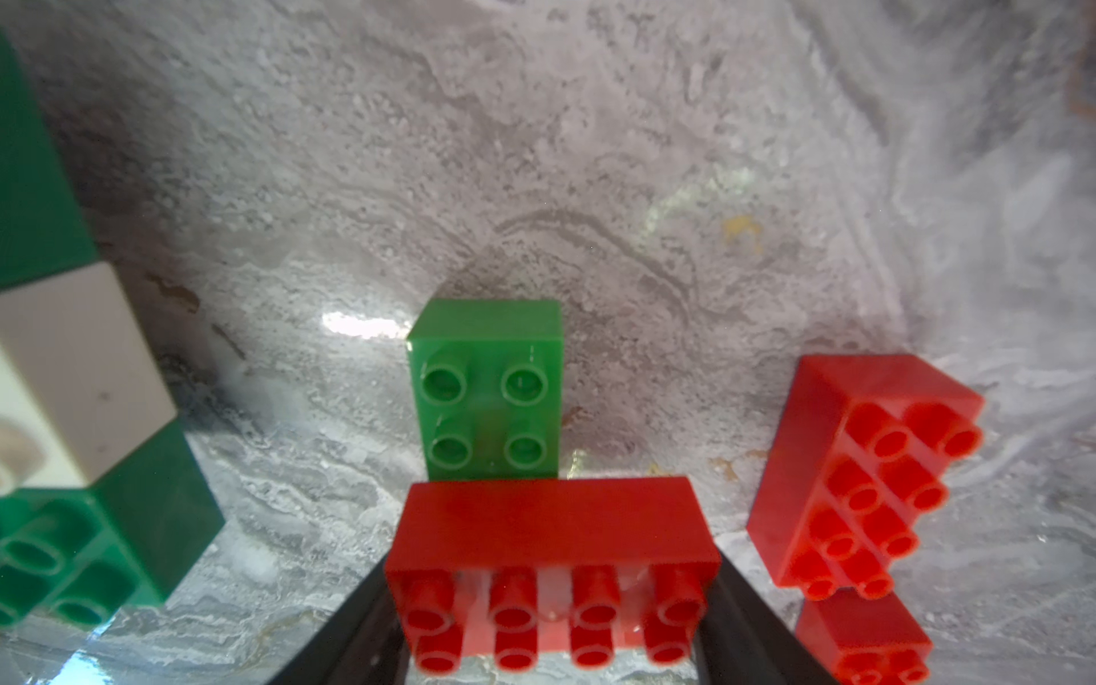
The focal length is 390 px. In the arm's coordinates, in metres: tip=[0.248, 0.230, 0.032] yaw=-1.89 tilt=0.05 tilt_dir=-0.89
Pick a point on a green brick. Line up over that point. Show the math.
Green brick: pixel (485, 348)
Spot straight below the gripper: (551, 555)
Offset right in the image ≈ -0.014 m
Offset up in the image ≈ 0.051 m
Image right, in the arm's axes = (cos(yaw), sin(yaw)) = (cos(-1.89), sin(-1.89)) = (-0.314, -0.949)
Image up, in the arm's axes = (-sin(yaw), cos(yaw)) = (0.949, -0.314)
Move = offset right × image right + offset up × image up = -0.014 × (-0.314, -0.949) + 0.051 × (0.949, -0.314) = (0.053, -0.003) m
Target = tip + move = (0.248, 0.230) + (0.053, -0.003) = (0.301, 0.227) m
Distance to move = √(0.053² + (-0.003)²) = 0.053 m
Lined up before moving (within 0.02 m)? 0.053 ≥ 0.02, so no
